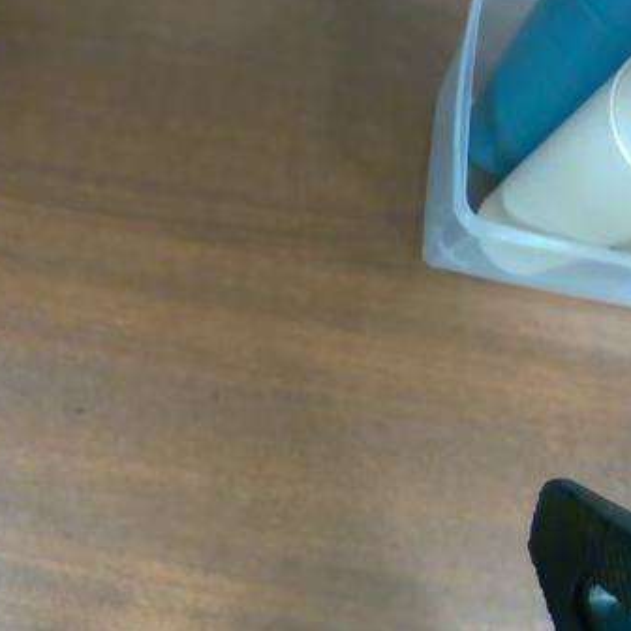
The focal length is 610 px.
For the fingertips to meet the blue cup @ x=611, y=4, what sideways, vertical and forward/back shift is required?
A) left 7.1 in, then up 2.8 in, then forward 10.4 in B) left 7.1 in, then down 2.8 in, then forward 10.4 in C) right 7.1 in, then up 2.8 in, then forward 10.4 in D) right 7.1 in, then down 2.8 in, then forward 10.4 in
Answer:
C) right 7.1 in, then up 2.8 in, then forward 10.4 in
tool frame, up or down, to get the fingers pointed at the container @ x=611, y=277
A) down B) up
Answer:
A) down
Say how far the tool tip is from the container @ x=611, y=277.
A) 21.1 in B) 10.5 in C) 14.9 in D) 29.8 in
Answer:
C) 14.9 in
